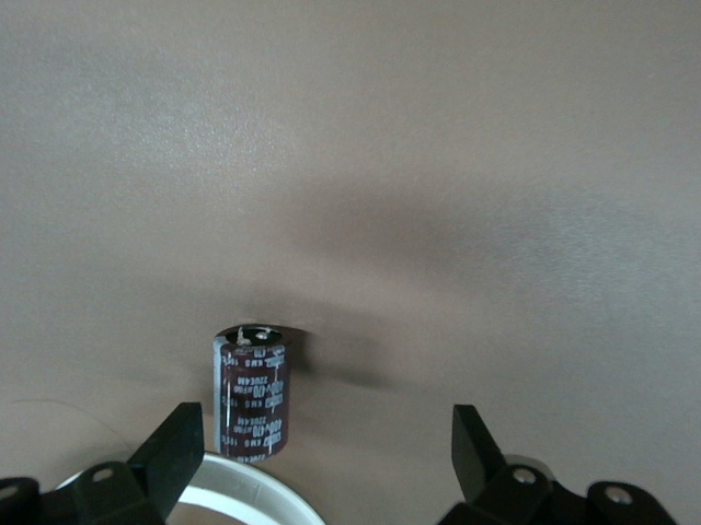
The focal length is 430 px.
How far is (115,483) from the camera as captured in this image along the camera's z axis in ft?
0.330

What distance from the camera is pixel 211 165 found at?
16.8 cm

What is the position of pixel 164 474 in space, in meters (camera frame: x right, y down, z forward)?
(-0.055, 0.060, 0.122)

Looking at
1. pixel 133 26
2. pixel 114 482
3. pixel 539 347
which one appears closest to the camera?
pixel 114 482

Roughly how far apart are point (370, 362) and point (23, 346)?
15.0 centimetres

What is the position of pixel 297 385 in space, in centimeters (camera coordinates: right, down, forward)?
(-2.5, 5.2, 18.7)

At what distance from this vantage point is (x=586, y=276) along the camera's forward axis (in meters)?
0.178

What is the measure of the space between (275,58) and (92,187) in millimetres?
89

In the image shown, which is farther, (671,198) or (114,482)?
(671,198)

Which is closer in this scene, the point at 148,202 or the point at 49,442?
the point at 148,202

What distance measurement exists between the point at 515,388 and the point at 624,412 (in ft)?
0.172

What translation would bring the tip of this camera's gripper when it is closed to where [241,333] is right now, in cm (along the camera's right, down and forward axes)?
(-3.4, -3.6, 0.3)

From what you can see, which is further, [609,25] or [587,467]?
[587,467]

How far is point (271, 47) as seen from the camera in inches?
6.30

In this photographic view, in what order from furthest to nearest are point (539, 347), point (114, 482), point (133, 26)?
1. point (539, 347)
2. point (133, 26)
3. point (114, 482)

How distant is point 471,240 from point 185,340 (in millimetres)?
129

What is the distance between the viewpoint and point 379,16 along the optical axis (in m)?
0.158

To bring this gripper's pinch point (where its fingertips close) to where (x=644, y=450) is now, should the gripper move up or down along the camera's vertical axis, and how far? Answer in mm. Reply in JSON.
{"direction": "down", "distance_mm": 22}

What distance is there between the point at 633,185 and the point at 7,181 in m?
0.253

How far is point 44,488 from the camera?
0.195 metres

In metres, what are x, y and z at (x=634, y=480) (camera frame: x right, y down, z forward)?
(0.132, 0.100, 0.197)

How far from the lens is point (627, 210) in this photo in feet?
0.568

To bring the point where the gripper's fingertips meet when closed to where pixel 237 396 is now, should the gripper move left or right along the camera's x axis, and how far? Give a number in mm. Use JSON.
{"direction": "left", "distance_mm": 33}

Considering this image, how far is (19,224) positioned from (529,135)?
0.209 m

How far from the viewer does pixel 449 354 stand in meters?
0.184

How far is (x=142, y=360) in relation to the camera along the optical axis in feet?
0.603

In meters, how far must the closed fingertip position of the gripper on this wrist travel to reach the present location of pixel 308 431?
0.031
